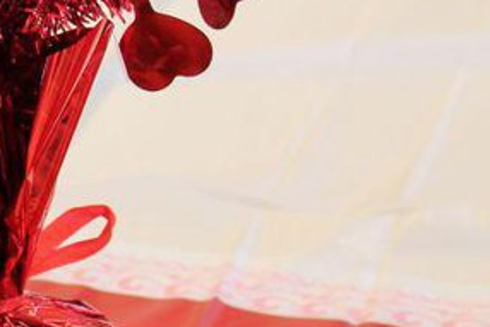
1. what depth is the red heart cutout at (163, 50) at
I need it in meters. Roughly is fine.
0.64 meters
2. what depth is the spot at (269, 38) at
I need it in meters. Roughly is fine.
0.99 meters
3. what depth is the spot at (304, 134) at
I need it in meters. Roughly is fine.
0.91 meters
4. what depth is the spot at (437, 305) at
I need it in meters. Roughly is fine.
0.79 meters
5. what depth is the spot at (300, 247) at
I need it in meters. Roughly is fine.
0.83 meters
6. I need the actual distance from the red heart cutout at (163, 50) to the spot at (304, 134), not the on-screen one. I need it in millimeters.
282 millimeters
